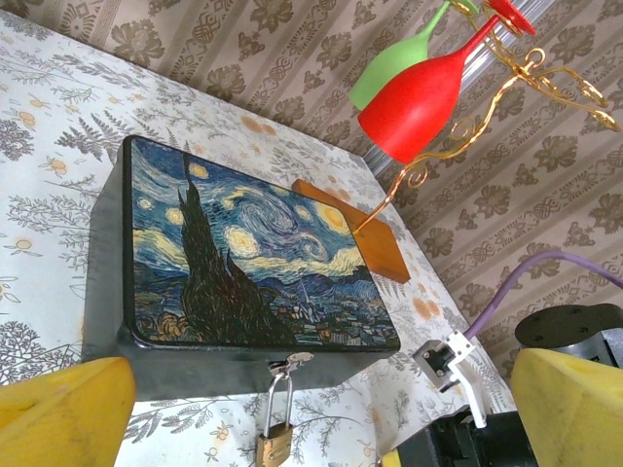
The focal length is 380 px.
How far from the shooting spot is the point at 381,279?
0.584 m

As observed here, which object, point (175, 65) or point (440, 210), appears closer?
point (175, 65)

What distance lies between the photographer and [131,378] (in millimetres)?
96

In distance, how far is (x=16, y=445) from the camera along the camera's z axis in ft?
0.198

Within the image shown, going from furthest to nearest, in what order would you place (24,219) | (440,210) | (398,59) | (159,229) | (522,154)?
(440,210) > (522,154) > (398,59) > (24,219) > (159,229)

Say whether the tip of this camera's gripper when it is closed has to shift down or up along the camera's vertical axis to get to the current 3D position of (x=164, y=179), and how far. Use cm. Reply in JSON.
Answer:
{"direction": "up", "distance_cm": 7.5}

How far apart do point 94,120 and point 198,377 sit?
1.005ft

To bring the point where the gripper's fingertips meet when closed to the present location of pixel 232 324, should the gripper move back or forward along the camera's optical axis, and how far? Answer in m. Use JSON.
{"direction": "forward", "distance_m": 0.146}

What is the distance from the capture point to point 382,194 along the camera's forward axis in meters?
0.829

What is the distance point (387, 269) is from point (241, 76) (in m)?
0.391

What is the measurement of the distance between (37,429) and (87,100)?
17.27 inches

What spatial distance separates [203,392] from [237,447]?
4.8cm

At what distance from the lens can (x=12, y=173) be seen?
0.987 ft

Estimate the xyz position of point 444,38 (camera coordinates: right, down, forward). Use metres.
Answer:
(0.249, -0.376, 0.723)

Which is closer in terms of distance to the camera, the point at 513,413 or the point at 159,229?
the point at 159,229

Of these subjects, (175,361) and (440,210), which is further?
(440,210)

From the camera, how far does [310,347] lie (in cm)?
27.1

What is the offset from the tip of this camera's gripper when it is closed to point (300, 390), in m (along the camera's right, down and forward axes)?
(-0.015, 0.111, 0.258)

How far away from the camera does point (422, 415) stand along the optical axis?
1.450 ft

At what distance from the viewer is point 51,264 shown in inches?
10.89

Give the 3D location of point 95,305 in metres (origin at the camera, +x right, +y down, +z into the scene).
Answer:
(-0.144, 0.047, 0.247)

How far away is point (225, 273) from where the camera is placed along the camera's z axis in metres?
0.264

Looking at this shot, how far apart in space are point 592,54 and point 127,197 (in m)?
0.777

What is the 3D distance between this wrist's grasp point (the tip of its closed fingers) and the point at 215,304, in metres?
0.162

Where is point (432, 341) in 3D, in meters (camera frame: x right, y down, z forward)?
(0.104, 0.095, 0.334)

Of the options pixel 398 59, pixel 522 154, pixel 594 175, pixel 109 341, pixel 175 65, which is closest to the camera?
pixel 109 341

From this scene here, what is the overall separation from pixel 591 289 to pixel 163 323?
2.215 feet
